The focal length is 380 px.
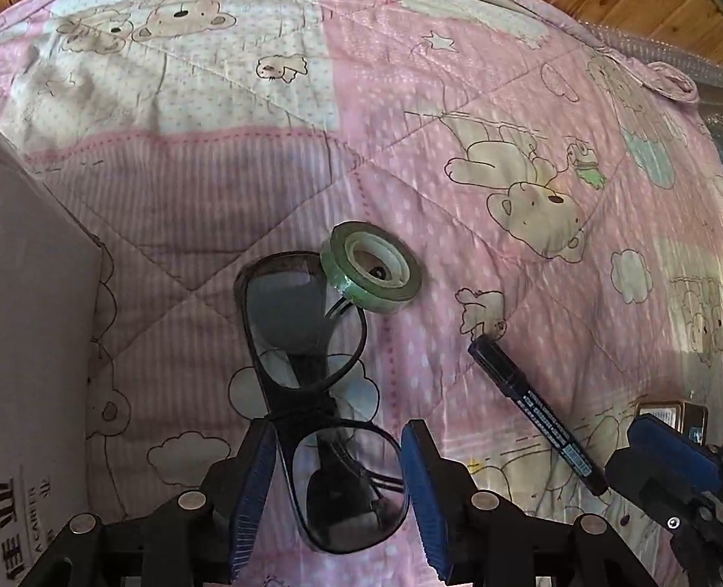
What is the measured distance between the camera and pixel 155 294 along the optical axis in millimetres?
159

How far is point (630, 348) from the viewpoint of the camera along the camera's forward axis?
0.22 meters

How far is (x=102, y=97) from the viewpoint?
17.6 cm

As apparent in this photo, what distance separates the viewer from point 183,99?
0.19 metres

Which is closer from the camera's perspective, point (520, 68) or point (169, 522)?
point (169, 522)

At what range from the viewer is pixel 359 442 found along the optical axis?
16.3 centimetres

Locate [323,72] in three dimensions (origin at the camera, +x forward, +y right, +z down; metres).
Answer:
(0.217, -0.023, -0.147)

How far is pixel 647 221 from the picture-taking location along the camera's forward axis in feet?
0.89

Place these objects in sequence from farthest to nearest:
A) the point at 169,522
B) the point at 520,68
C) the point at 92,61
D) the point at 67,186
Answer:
the point at 520,68 → the point at 92,61 → the point at 67,186 → the point at 169,522

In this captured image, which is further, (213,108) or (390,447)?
(213,108)

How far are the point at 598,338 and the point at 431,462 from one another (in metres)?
0.19

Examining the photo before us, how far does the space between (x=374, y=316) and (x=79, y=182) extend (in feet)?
0.59

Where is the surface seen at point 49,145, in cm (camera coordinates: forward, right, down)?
(16.0, -18.9, -10.0)

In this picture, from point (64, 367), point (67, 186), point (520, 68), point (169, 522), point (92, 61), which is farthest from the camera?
point (520, 68)

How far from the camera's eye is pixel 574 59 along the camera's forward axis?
0.32 metres

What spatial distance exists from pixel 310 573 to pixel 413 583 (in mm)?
55

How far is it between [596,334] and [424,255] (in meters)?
0.13

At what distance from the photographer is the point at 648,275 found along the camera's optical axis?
25.1 centimetres

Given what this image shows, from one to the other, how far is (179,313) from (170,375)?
0.03m

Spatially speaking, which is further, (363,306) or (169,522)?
(363,306)

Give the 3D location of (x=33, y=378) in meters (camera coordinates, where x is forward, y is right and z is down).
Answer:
(0.091, -0.113, 0.026)

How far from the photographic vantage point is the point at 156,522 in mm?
61

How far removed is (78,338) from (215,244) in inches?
3.11
